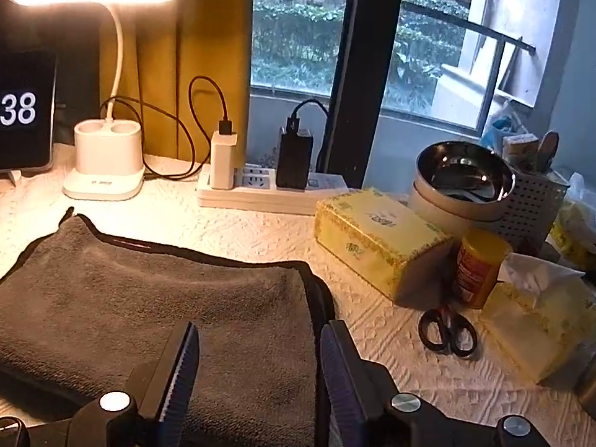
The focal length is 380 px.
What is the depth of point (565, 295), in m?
0.264
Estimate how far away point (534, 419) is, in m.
0.221
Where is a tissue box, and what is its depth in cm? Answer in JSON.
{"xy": [365, 228], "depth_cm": 35.1}
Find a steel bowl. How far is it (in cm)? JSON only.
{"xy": [458, 175], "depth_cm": 39.9}
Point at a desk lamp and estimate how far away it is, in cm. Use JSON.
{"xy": [108, 169], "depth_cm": 46.4}
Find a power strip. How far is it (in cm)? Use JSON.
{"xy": [256, 192], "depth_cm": 44.8}
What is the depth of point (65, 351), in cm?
23.2
